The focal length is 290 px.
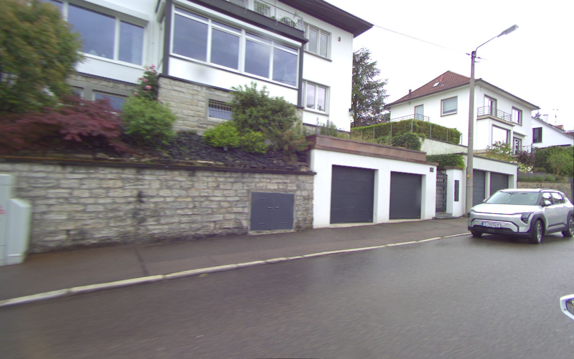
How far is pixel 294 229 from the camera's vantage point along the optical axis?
30.8 ft

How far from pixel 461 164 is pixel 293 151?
9934mm

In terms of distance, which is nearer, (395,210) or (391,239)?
(391,239)

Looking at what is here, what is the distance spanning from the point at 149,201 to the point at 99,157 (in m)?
1.45

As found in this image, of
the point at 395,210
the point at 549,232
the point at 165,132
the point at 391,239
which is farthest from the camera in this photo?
the point at 395,210

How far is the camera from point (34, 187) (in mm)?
6071

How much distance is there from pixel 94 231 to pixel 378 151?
32.2 ft

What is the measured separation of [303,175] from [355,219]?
3.12 m

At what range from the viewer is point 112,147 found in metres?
7.04

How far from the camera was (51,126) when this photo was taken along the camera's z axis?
643 centimetres

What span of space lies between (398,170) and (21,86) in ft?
40.9

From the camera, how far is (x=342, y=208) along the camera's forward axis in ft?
36.4

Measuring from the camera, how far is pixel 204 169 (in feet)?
26.3

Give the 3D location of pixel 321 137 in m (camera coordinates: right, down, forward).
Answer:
(1.16, -1.51, 10.57)

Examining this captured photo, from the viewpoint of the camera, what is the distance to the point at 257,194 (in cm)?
883

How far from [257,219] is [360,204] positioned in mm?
4791

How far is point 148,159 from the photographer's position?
7.40 m

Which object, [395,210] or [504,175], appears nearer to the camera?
[395,210]

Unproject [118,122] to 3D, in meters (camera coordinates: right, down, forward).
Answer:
(-4.25, -1.42, 7.34)

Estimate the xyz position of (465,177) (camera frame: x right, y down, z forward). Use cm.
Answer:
(891, -21, 1485)

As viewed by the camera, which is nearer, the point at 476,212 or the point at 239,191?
the point at 239,191

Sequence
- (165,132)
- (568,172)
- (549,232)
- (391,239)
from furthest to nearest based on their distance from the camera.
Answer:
1. (568,172)
2. (549,232)
3. (391,239)
4. (165,132)

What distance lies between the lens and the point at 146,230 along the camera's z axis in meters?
7.17
